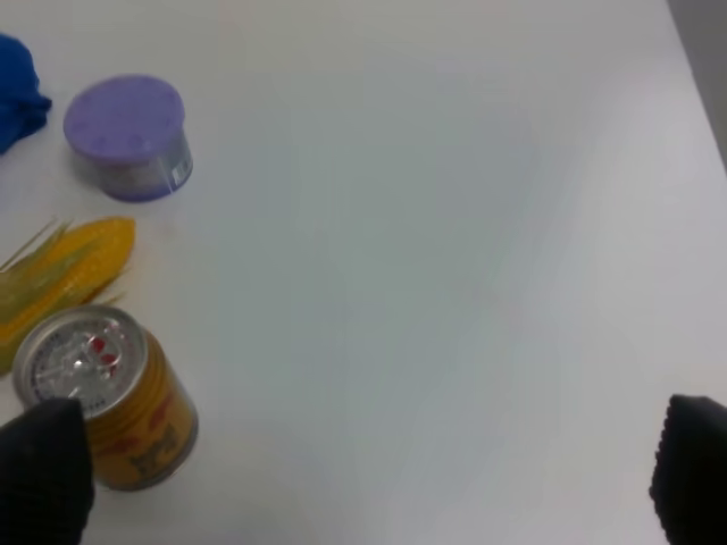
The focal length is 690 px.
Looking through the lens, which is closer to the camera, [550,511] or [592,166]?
[550,511]

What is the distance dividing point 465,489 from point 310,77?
0.358 meters

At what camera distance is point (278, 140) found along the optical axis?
531 millimetres

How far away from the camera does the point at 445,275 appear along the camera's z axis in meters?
0.454

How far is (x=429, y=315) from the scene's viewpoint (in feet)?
1.429

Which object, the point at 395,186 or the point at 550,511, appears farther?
the point at 395,186

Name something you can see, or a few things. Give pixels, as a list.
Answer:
- orange can [115,397]

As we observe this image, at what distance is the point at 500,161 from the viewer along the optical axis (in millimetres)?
517

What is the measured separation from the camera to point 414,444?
384 mm

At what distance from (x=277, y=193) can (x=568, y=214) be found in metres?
0.206

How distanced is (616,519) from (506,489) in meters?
0.057

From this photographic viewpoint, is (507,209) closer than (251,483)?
No

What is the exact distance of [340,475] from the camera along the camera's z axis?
374 millimetres

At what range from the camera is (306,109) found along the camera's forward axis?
0.549 meters

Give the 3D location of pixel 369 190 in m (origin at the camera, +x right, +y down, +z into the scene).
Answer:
(0.003, -0.060, 0.498)

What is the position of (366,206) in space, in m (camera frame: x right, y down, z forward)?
(0.000, -0.048, 0.489)

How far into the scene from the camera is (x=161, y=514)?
1.184 feet

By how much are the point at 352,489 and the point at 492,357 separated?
0.116 meters
